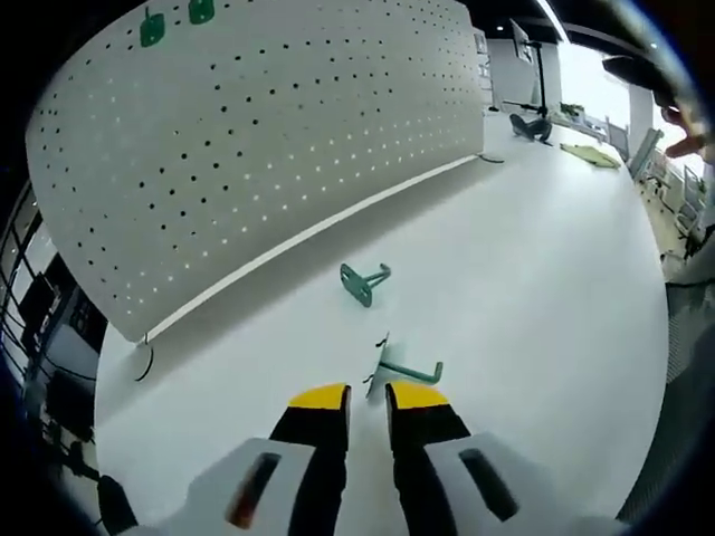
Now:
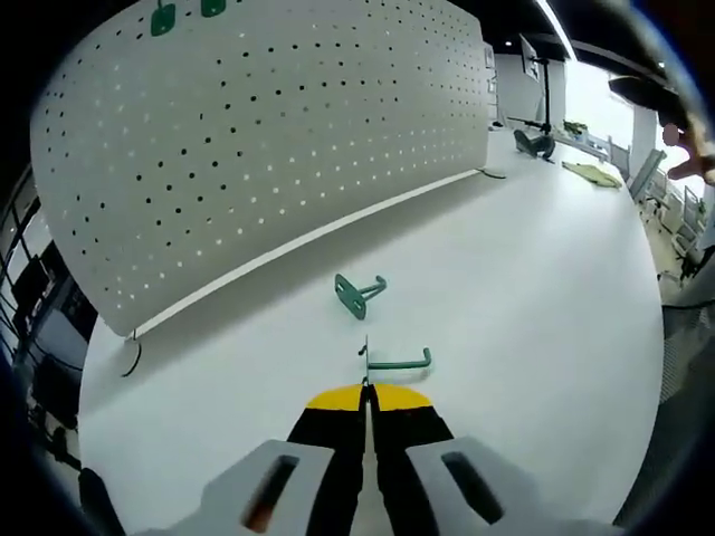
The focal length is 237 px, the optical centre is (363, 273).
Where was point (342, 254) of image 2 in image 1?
[347, 243]
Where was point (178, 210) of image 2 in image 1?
[182, 213]
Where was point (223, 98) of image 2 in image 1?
[219, 101]
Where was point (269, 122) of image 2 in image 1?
[266, 121]
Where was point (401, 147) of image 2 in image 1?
[398, 138]
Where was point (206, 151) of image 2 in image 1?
[206, 154]
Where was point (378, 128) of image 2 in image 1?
[373, 121]
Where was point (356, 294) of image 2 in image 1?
[362, 282]
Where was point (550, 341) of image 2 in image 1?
[554, 319]
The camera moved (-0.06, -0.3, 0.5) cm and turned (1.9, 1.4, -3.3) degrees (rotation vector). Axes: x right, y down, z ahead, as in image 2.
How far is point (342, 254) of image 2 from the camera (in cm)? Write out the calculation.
Same point in image 1: (347, 243)
Lens distortion: small
With the camera's turn undone = (347, 243) rotated by (-1.9, -1.4, 3.3) degrees = (343, 250)
Parallax in y = 250 - 254 = -4 px, too small to triangulate
Depth ≈ 25.2 cm
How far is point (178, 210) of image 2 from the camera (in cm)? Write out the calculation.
Same point in image 1: (182, 213)
Lens distortion: too large to triangulate
Depth ≈ 17.1 cm
